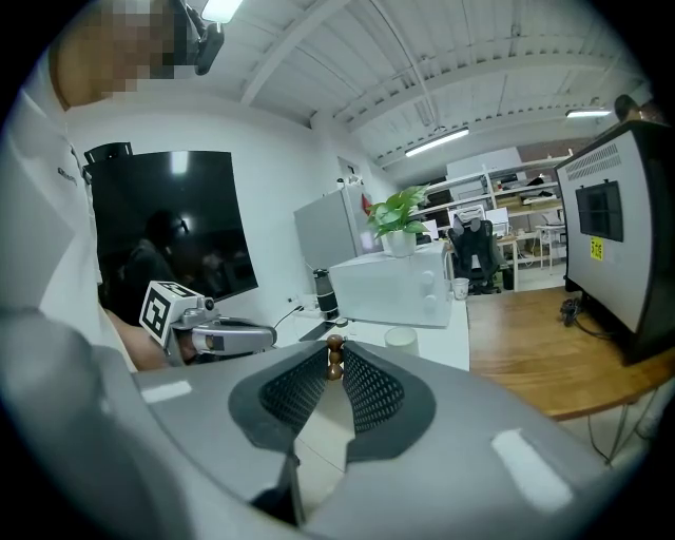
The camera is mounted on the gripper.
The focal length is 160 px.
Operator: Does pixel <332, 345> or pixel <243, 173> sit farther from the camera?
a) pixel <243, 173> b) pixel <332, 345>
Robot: a) pixel <243, 173>
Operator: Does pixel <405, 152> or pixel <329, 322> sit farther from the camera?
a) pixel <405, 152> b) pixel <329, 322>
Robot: a) pixel <405, 152>
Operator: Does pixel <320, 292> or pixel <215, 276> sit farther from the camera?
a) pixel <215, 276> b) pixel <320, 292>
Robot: b) pixel <320, 292>
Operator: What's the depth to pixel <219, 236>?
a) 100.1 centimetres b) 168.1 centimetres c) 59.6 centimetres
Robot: c) 59.6 centimetres
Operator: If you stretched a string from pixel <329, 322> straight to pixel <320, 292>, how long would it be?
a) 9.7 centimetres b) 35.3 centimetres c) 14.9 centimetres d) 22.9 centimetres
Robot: c) 14.9 centimetres
